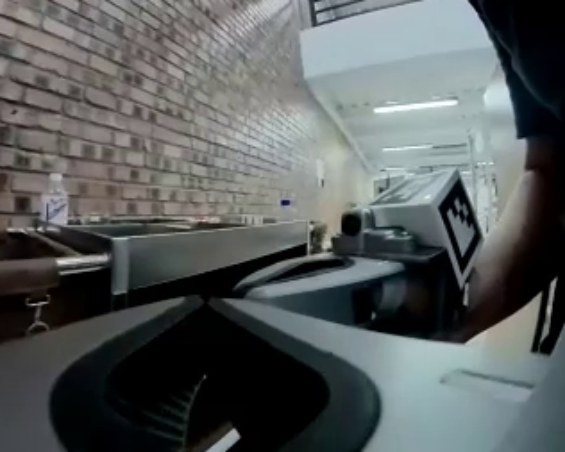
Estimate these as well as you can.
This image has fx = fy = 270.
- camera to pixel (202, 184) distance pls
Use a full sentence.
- The distance between the lens and pixel (202, 184) is 1.24 metres.
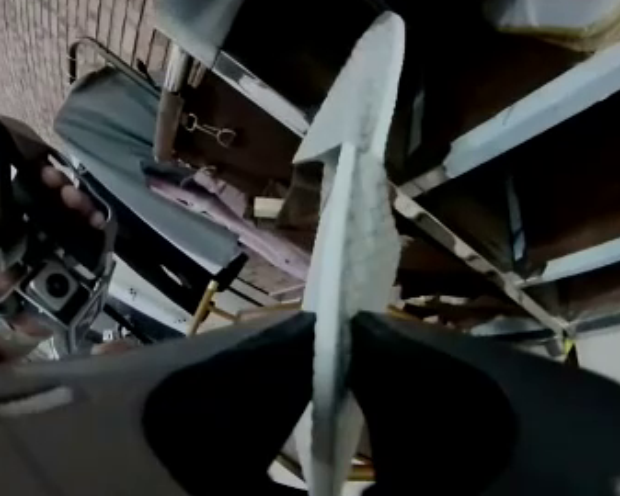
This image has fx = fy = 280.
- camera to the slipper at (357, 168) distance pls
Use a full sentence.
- The distance between the lens and the slipper at (357, 168) is 0.10 metres.
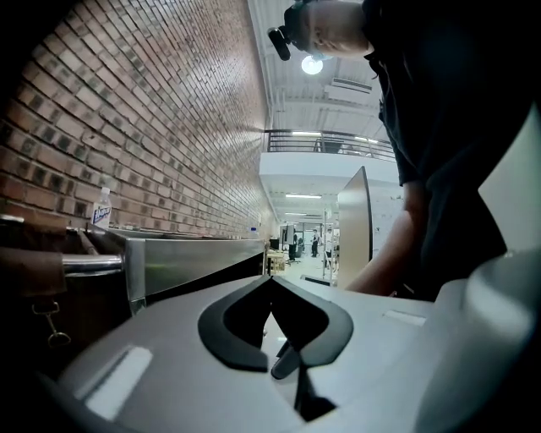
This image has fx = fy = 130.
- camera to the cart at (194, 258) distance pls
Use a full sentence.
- The distance between the lens and the cart at (194, 258) is 0.22 metres.
